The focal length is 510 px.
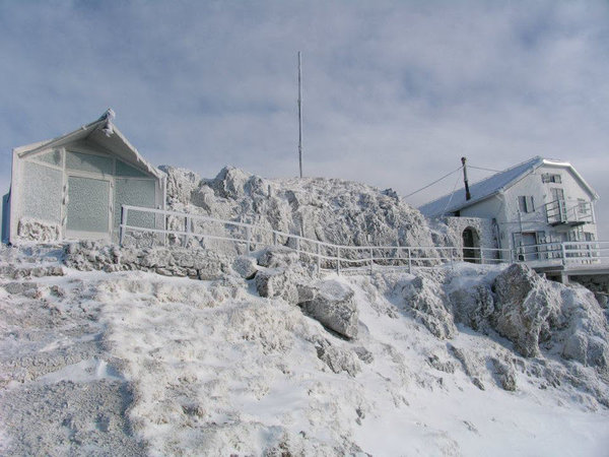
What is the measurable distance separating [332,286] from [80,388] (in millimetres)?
7850

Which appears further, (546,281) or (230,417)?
(546,281)

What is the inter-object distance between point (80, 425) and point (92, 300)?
3468 millimetres

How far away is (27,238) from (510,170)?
104 feet

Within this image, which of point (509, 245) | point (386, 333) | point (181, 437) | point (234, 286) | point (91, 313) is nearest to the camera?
point (181, 437)

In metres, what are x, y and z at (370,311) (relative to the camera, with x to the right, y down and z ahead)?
(2.08, 2.59, 15.85)

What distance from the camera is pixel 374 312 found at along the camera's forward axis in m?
15.9

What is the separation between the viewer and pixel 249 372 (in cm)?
886

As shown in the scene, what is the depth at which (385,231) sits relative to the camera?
25.9m

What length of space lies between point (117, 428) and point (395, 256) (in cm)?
2039

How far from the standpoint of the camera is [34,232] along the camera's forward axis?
1283cm

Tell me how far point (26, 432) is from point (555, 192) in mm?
34716

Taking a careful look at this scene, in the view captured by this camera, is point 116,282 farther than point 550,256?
No

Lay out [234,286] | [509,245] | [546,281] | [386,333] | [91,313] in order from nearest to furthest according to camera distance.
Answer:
[91,313] → [234,286] → [386,333] → [546,281] → [509,245]

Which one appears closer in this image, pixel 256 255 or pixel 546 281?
pixel 256 255

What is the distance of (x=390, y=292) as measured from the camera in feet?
58.0

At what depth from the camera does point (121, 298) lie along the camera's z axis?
966 centimetres

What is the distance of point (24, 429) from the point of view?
592 cm

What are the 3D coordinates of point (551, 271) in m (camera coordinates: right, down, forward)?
(11.48, 2.00, 23.52)

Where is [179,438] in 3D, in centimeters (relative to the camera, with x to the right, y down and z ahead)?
(-158, 264, 638)

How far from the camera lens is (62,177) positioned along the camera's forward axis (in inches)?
537

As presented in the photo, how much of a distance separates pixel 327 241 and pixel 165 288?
48.7 ft

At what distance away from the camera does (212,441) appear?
643cm
